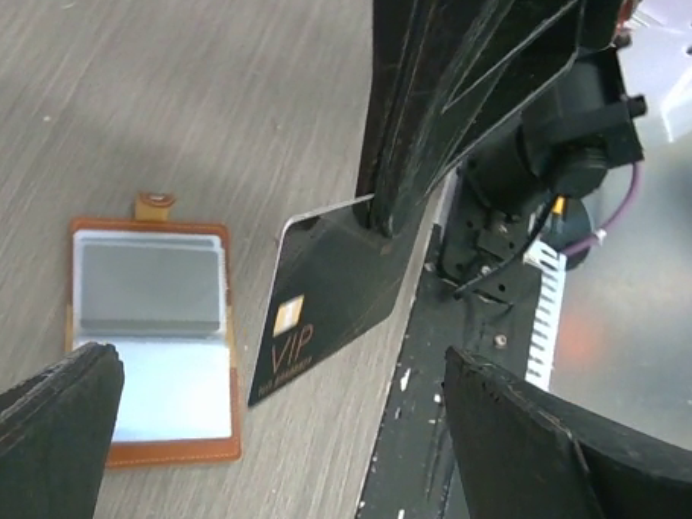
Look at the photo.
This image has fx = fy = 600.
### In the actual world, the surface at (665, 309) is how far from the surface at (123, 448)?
47.8 centimeters

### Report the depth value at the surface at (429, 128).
15.7 centimeters

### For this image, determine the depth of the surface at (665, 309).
56.0 centimeters

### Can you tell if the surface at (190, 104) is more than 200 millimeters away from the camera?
yes

